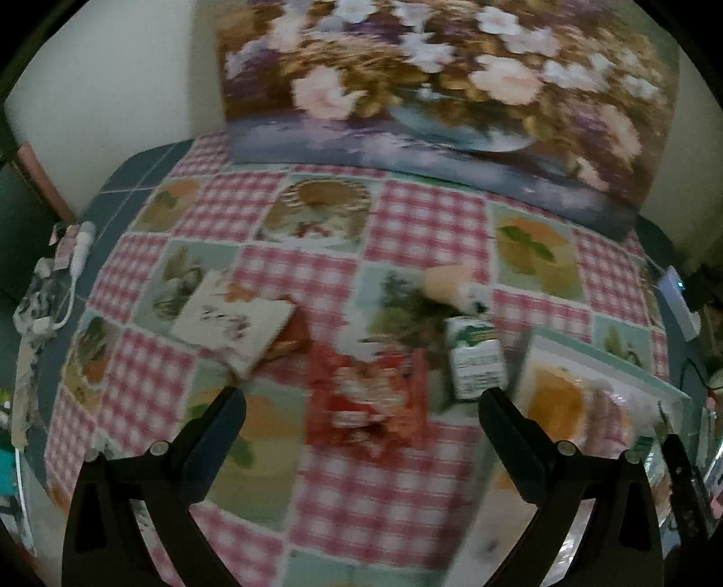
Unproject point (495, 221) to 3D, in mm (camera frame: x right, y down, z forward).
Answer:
(150, -99, 270)

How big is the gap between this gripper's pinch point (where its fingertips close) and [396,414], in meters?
0.052

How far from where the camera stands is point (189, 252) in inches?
10.59

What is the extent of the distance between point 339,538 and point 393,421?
0.103 m

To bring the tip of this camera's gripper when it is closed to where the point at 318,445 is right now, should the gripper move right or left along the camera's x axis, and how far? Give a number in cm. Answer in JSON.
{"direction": "left", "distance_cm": 3.0}

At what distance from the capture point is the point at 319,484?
0.171 m

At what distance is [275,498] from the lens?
0.166 metres

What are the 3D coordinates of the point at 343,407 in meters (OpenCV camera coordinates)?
(-0.010, 0.059, 0.160)

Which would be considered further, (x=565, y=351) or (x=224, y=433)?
(x=565, y=351)

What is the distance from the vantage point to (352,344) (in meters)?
0.217

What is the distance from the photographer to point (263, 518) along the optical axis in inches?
6.21

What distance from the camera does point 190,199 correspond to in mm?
313

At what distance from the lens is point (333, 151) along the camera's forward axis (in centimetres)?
30.3

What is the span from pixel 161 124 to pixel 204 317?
0.544m

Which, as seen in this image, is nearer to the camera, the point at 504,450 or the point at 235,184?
the point at 504,450

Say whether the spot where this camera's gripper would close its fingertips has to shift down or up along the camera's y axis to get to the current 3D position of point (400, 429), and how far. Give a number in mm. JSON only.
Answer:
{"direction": "down", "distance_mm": 42}

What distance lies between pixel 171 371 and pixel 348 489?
0.608ft

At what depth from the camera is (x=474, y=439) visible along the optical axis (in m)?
0.180

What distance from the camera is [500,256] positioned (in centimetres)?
24.9

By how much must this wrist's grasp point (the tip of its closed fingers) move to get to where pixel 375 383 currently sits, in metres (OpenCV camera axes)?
(0.010, 0.011, 0.040)

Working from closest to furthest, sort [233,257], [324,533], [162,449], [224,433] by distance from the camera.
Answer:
[162,449] → [224,433] → [324,533] → [233,257]

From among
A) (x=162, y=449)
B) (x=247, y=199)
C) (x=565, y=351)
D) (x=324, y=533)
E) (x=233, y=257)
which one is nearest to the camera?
(x=162, y=449)

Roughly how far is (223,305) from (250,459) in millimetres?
120

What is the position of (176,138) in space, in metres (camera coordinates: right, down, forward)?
(-0.390, -0.365, 0.411)

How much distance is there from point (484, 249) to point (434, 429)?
17.6 centimetres

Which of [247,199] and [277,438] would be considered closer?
[277,438]

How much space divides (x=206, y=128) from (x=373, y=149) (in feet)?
1.190
